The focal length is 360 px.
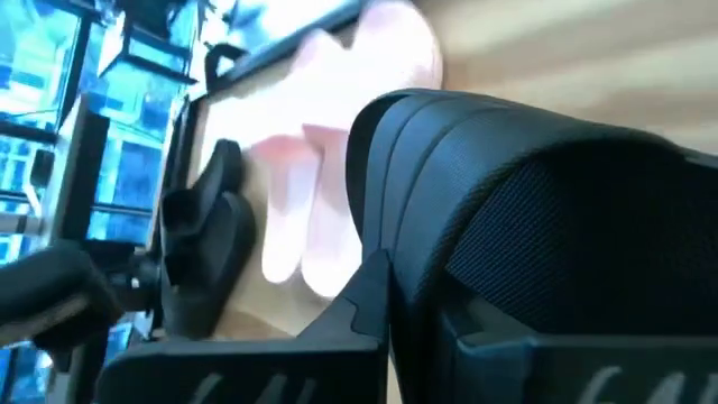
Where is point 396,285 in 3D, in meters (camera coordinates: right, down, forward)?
(0.007, 0.020, 0.089)

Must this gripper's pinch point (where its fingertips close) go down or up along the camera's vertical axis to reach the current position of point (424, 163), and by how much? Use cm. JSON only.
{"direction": "up", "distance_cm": 2.9}

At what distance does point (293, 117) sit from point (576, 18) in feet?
0.725

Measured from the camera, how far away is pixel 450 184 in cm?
7.9

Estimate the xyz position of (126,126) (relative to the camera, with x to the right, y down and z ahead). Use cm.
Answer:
(-205.0, -64.9, 306.5)

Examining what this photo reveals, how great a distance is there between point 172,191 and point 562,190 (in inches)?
21.62

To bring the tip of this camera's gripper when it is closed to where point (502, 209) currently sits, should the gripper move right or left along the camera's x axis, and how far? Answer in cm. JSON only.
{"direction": "right", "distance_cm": 4.2}

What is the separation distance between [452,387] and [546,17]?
9.94 inches

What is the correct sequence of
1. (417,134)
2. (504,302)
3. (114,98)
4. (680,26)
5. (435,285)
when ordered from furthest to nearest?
(114,98), (680,26), (504,302), (417,134), (435,285)

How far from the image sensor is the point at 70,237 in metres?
0.849

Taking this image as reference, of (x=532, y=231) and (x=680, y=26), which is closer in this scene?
(x=532, y=231)

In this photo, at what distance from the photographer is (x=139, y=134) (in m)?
3.123

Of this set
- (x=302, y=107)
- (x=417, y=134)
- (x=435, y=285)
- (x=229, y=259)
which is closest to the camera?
(x=435, y=285)

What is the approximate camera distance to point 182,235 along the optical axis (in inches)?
19.89

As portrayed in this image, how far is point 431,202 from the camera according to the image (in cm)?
8.5

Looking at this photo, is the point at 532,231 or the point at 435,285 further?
the point at 532,231

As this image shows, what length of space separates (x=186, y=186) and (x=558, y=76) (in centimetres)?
64.5

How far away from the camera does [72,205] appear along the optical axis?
85.2 cm

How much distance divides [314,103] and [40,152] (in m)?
1.313

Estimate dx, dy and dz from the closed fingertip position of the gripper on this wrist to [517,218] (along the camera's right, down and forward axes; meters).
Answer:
(0.048, -0.012, 0.030)

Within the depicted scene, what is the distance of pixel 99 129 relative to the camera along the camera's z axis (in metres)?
0.883

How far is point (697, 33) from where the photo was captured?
0.585 ft

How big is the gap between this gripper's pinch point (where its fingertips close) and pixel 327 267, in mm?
200

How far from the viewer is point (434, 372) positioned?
7.1 centimetres

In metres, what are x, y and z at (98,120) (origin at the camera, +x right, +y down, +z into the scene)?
(-0.659, -0.201, 0.881)

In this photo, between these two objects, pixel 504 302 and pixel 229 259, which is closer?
pixel 504 302

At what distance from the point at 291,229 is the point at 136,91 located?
3404 millimetres
